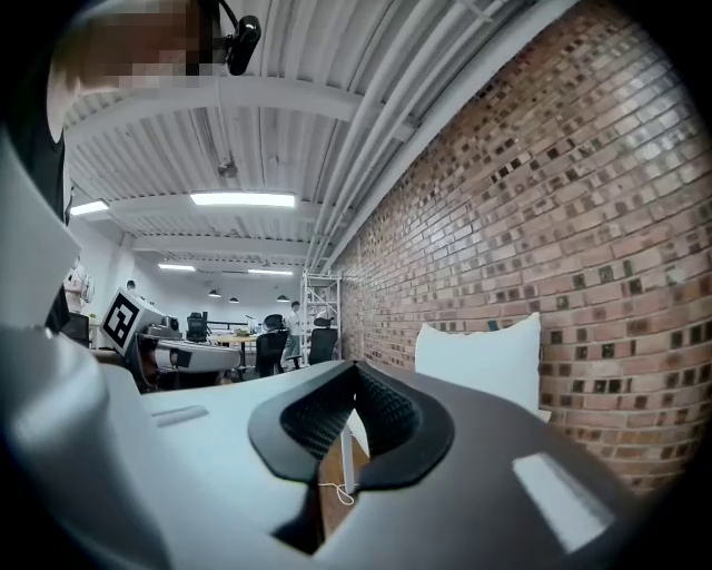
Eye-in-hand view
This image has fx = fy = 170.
Measured from the camera, the point at x=501, y=332 is 0.51 m away.
Measured from the camera, the point at x=405, y=357 is 1.19 m away.
Measured from the camera, the point at x=309, y=340 is 2.50 m away.
Measured from the camera, the cushion near x=482, y=361 is 0.53 m away.
Measured from the camera, the point at x=270, y=291 is 4.53 m away.
Measured from the camera, the point at x=350, y=296 is 2.43 m away.
The z-distance from the camera to the point at x=315, y=262 is 4.06 m.
